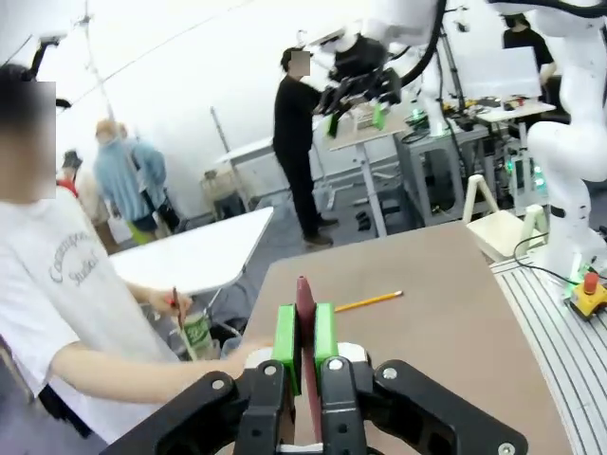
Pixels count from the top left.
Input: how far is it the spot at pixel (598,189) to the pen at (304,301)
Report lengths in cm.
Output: 351 centimeters.
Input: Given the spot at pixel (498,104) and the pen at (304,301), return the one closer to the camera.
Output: The pen at (304,301).
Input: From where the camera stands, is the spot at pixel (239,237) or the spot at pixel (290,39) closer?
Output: The spot at pixel (239,237).
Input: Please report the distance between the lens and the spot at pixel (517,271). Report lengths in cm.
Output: 85 centimeters.
